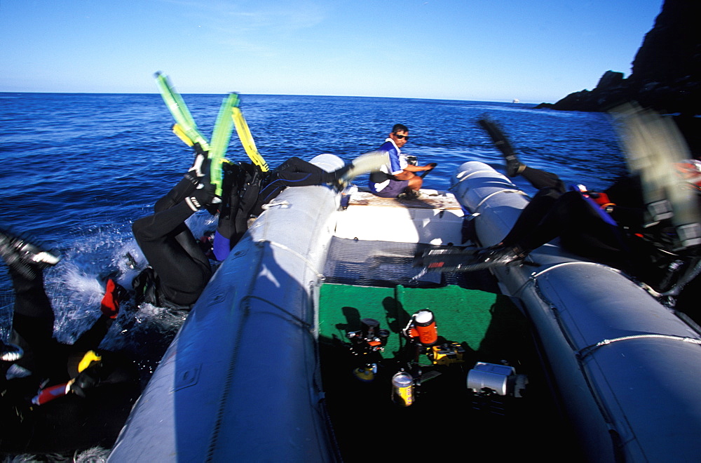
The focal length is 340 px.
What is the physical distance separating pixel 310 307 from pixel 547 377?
1.82 metres

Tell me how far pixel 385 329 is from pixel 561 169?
11989mm

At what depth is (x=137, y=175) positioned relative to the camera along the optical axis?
10547 mm

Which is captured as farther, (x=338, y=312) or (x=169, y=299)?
(x=169, y=299)

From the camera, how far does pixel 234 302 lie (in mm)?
2410

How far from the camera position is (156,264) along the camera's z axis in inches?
133

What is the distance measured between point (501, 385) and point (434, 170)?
9.25 meters

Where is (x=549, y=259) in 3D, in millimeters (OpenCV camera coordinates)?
(1825, 260, 3145)

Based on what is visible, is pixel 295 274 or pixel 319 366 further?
pixel 295 274

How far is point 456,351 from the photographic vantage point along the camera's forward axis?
2537 millimetres

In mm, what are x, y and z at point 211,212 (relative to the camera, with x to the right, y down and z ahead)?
(-1688, -234, 4168)

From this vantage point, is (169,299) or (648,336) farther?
(169,299)

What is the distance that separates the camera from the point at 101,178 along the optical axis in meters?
10.2

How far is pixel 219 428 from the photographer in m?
1.55

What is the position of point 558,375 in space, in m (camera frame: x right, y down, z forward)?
(1.42, 0.98, 2.35)

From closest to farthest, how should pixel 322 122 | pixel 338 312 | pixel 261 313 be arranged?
pixel 261 313
pixel 338 312
pixel 322 122

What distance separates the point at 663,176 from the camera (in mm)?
2436

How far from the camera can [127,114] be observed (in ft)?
90.6

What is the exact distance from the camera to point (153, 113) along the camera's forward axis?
29.6 meters

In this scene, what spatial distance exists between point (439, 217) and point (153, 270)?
3.62m

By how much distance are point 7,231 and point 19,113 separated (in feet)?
107

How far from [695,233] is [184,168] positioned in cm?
1248

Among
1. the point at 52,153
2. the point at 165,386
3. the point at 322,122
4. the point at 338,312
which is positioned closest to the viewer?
the point at 165,386
